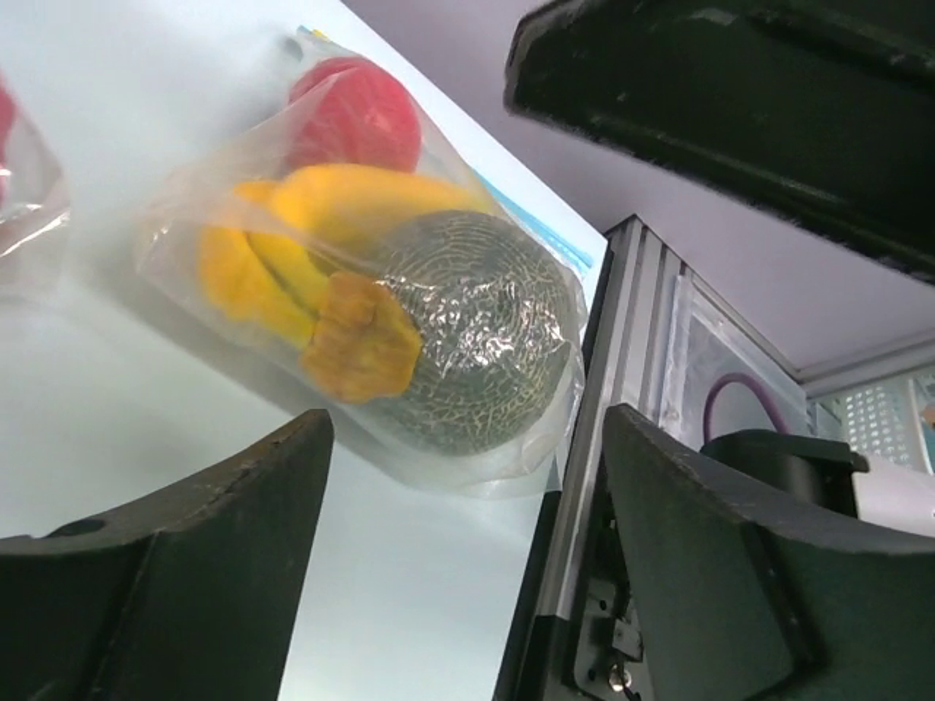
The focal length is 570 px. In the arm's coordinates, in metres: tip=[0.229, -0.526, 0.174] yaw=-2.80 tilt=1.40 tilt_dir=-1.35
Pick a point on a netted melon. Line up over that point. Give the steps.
Netted melon: pixel (475, 329)
Where the gripper would land: (274, 524)
Offset right in the image ≈ 0.039 m
Offset up in the image ≈ 0.066 m
Image right, in the arm's axes = (cos(yaw), sin(yaw)) = (cos(-2.80), sin(-2.80)) = (-0.942, -0.335)
Image up, in the arm's axes = (-sin(yaw), cos(yaw)) = (0.335, -0.942)
Move = offset right × image right + offset up × image up = 0.039 × (-0.942, -0.335) + 0.066 × (0.335, -0.942) = (-0.015, -0.075) m
New position = tip + move = (0.229, -0.526) + (-0.015, -0.075) = (0.214, -0.601) m
Length of the move = √((-0.015)² + (-0.075)²) = 0.076 m
Lined up before moving (within 0.02 m)? 0.076 ≥ 0.02, so no
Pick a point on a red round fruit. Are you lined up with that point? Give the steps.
Red round fruit: pixel (358, 110)
Where the gripper would land: (274, 524)
Offset right in the image ≈ -0.014 m, ignoring height (the point only appears right of the landing spot because of the viewpoint)
Offset up in the image ≈ 0.187 m
Image right, in the arm's axes = (cos(yaw), sin(yaw)) = (cos(-2.80), sin(-2.80)) = (-0.942, -0.335)
Image up, in the arm's axes = (-sin(yaw), cos(yaw)) = (0.335, -0.942)
Move = offset right × image right + offset up × image up = -0.014 × (-0.942, -0.335) + 0.187 × (0.335, -0.942) = (0.076, -0.171) m
New position = tip + move = (0.229, -0.526) + (0.076, -0.171) = (0.305, -0.697) m
Length of the move = √(0.076² + (-0.171)²) = 0.187 m
Lined up (within 0.02 m)? 0.187 ≥ 0.02, so no
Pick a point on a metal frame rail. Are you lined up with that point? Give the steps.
Metal frame rail: pixel (633, 329)
Where the gripper would land: (274, 524)
Offset right in the image ≈ 0.276 m
Offset up in the image ≈ 0.193 m
Image right, in the arm's axes = (cos(yaw), sin(yaw)) = (cos(-2.80), sin(-2.80)) = (-0.942, -0.335)
Image up, in the arm's axes = (-sin(yaw), cos(yaw)) = (0.335, -0.942)
Move = offset right × image right + offset up × image up = 0.276 × (-0.942, -0.335) + 0.193 × (0.335, -0.942) = (-0.195, -0.274) m
New position = tip + move = (0.229, -0.526) + (-0.195, -0.274) = (0.034, -0.800) m
Length of the move = √((-0.195)² + (-0.274)²) = 0.336 m
Lined up (within 0.02 m)? 0.336 ≥ 0.02, so no
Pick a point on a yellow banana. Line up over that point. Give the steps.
Yellow banana: pixel (365, 197)
Where the gripper would land: (274, 524)
Offset right in the image ≈ -0.006 m, ignoring height (the point only appears right of the landing spot because of the viewpoint)
Offset up in the image ≈ 0.133 m
Image right, in the arm's axes = (cos(yaw), sin(yaw)) = (cos(-2.80), sin(-2.80)) = (-0.942, -0.335)
Image up, in the arm's axes = (-sin(yaw), cos(yaw)) = (0.335, -0.942)
Move = offset right × image right + offset up × image up = -0.006 × (-0.942, -0.335) + 0.133 × (0.335, -0.942) = (0.050, -0.123) m
New position = tip + move = (0.229, -0.526) + (0.050, -0.123) = (0.279, -0.649) m
Length of the move = √(0.050² + (-0.123)²) = 0.133 m
Lined up before moving (within 0.02 m)? 0.133 ≥ 0.02, so no
